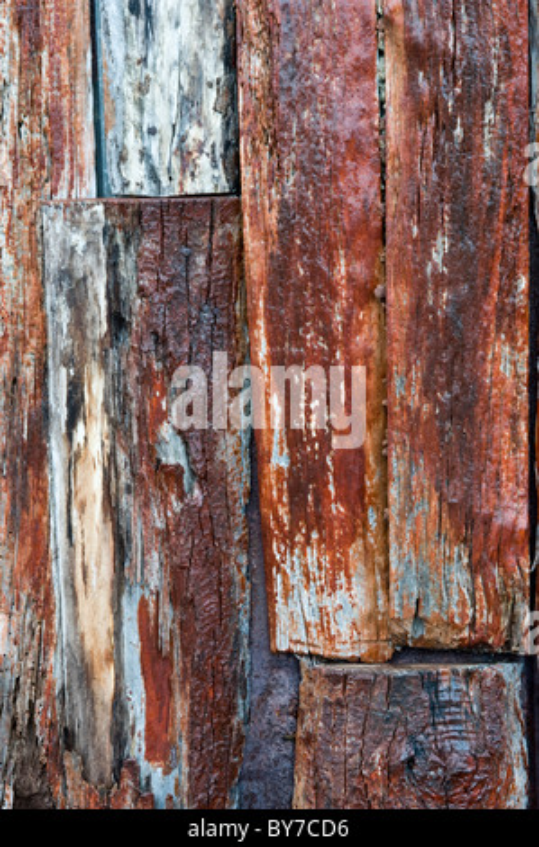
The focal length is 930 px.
> How far is the surface at 410,613 from me, looking through this camera (meters)? A rough figure will do. Format: JSON
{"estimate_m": 0.98}
> Depth estimate for the weathered wooden plank at 148,496, please. Give it in meters. A rough figure will do. Format: JSON
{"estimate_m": 1.00}
> What's the depth of the surface at 529,662 in this frame (meters)? A rough figure will do. Format: JSON
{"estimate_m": 0.99}
> For this image, determine the depth of the surface at 27,619. Give it in meters. A rough figure will do. Format: JSON
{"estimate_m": 1.06}
> What's the distance from my viewpoint to the surface at 235,67 (meters)? A rough figure will do. Format: JSON
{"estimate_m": 0.98}
